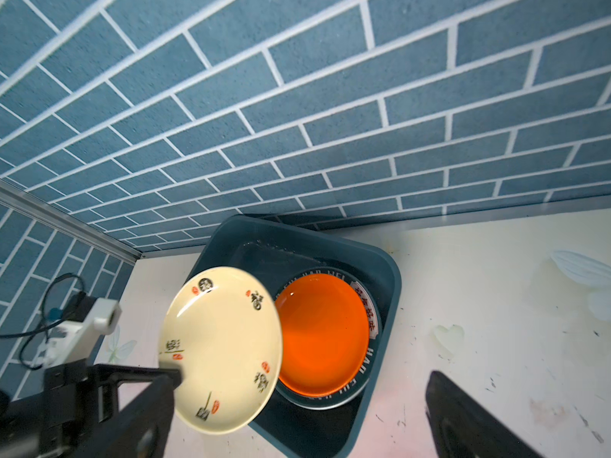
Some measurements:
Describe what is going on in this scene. A robot arm or gripper on the left is holding a cream oval plate with small printed designs over a dark teal bin. An orange dish rests on a dark patterned plate inside the bin. The bin sits on a pale surface in front of a wall with a blue brick pattern.
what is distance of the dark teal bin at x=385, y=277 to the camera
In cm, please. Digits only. 35.3
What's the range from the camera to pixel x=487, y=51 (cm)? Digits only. 23.2
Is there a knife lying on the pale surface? No, there is no knife on the pale surface.
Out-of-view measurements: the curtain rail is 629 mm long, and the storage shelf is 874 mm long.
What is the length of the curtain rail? 629 mm
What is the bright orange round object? It looks like an orange plate or shallow bowl.
